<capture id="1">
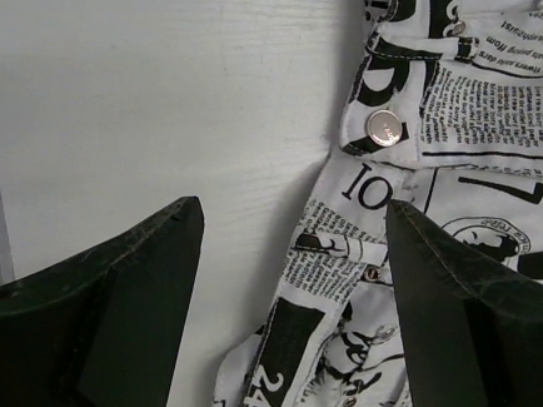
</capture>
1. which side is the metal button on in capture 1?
right
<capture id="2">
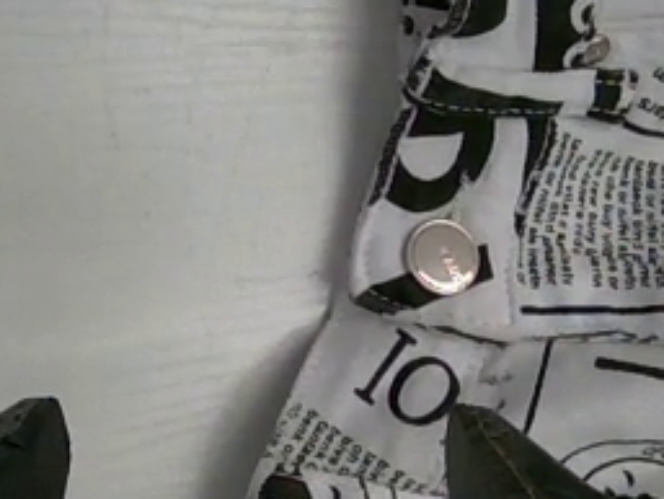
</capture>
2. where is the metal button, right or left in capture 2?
right
